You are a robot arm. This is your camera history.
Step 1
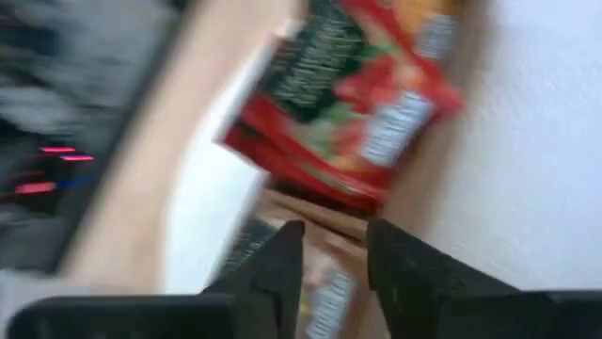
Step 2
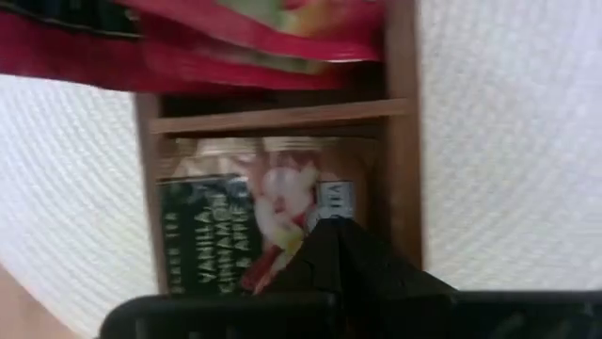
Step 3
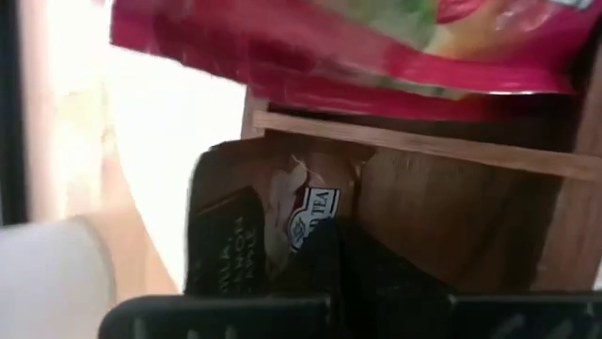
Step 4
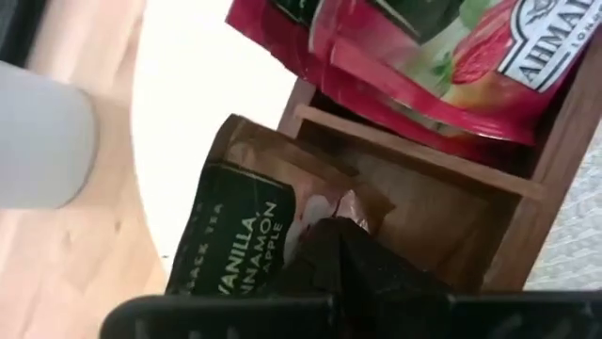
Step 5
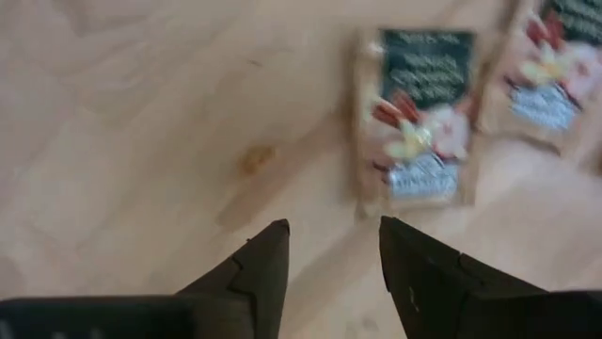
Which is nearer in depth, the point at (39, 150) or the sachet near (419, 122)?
the point at (39, 150)
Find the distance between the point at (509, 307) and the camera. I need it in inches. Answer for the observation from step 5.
1.9 inches
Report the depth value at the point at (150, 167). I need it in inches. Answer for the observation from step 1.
13.5 inches
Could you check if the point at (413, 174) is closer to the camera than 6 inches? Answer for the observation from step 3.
yes
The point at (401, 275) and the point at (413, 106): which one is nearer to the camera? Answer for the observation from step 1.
the point at (401, 275)
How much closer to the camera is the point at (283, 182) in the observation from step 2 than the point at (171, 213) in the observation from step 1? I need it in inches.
7.0 inches
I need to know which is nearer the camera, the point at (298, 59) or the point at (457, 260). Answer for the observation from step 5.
the point at (457, 260)
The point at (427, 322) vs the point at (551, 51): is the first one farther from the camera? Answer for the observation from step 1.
no
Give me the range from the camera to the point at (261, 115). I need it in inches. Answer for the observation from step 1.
5.7 inches
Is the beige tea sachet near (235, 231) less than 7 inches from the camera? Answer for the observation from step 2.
yes
